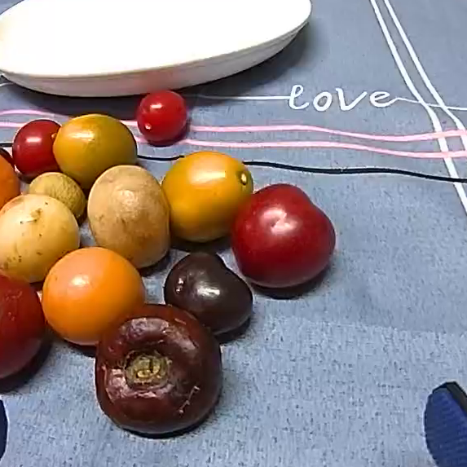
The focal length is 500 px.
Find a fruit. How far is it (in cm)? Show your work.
Pixel: (159, 363)
Edge pixels: (158, 305), (158, 434)
Span in the image = 434 - 305 = 129 px
Actual span: about 4.1 cm
Distance from the camera = focal length * actual span / span in the image = 500 * 4.1 / 129 = 15.9 cm
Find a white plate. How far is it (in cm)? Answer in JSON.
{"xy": [173, 25], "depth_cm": 38.9}
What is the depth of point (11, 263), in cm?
18.9
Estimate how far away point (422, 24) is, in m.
0.369
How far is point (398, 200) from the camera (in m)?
0.226
